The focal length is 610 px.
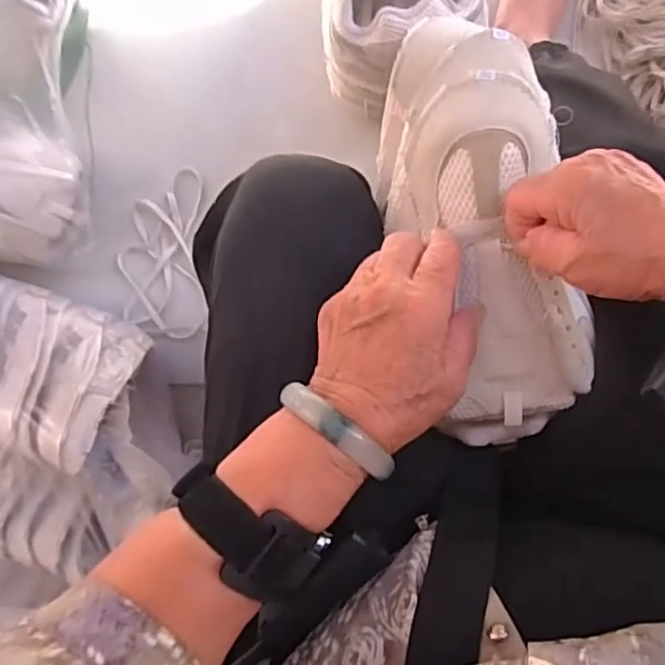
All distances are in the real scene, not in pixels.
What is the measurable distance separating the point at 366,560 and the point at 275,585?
0.049m

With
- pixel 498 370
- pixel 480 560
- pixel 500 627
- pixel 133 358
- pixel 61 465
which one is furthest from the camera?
pixel 133 358

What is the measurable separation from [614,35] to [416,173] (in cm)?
51.4

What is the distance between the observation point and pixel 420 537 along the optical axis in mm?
306

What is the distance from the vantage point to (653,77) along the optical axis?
662 millimetres

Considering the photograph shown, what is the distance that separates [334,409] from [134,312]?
22.58 inches

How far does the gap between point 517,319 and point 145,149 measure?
0.604 m

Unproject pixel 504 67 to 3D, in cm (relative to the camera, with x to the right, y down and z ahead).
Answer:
(9.4, -14.0, 32.0)

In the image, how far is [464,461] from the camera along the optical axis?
36.6cm

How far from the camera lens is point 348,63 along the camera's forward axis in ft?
1.809

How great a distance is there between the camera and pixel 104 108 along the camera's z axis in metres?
0.807

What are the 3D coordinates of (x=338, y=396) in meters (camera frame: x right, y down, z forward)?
(0.005, 0.031, 0.288)

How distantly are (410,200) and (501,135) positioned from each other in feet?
0.228

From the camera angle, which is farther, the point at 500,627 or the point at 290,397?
the point at 290,397

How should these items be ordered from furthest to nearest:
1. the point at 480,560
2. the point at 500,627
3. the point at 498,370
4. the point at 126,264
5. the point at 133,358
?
1. the point at 126,264
2. the point at 133,358
3. the point at 498,370
4. the point at 480,560
5. the point at 500,627

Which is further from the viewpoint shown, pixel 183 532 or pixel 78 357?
pixel 78 357

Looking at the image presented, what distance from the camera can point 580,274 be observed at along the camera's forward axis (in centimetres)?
27.0

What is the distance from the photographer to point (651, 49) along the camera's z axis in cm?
64.4

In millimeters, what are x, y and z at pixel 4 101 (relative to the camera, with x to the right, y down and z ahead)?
(-305, -220, 668)

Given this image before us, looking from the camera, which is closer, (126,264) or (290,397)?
(290,397)

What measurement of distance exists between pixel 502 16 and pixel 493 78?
0.424m

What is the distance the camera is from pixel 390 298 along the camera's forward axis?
290 mm

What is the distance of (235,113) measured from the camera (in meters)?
0.782
